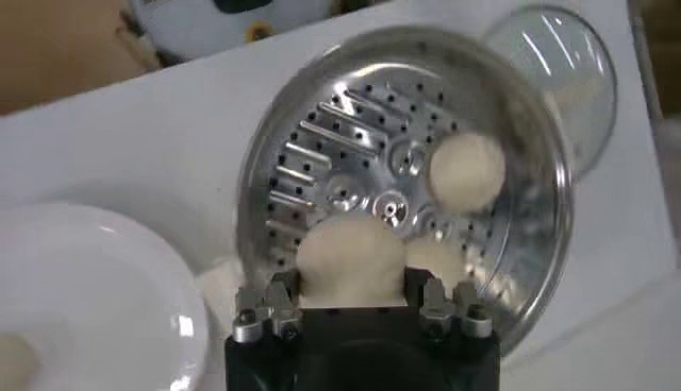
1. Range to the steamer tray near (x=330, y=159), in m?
0.337 m
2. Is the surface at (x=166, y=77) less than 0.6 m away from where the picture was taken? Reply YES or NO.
YES
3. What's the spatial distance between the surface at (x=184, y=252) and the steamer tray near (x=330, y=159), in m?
0.246 m
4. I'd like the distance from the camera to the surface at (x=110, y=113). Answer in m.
0.419 m
